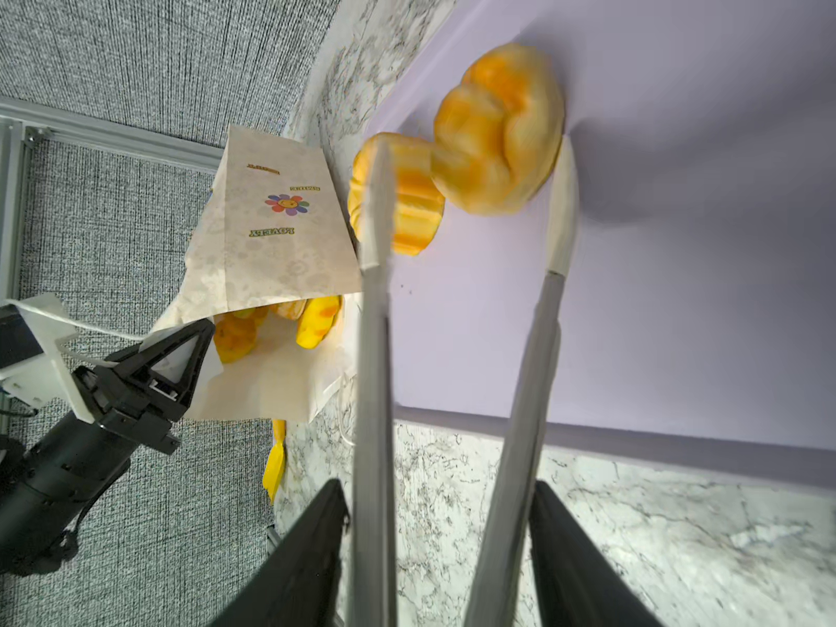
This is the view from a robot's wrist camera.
forward reach from the gripper tips to the twisted bun at 498,129: 122 millimeters
the twisted bun at 498,129 left or right of hand: right
